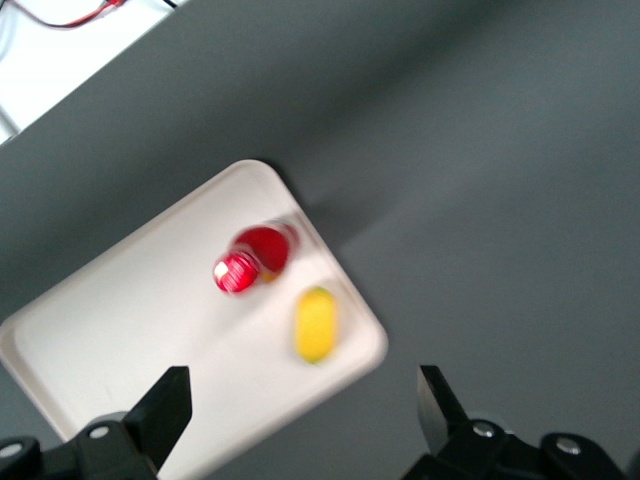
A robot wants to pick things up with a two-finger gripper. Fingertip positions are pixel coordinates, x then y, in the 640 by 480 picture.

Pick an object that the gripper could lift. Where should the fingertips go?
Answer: [[203, 239], [295, 282]]

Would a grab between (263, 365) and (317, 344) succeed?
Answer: No

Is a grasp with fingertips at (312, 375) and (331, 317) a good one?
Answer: No

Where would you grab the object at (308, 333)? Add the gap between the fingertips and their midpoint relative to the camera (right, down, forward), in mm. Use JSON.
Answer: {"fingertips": [[288, 323], [344, 324]], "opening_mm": 59, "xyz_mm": [-8, 88, 407]}

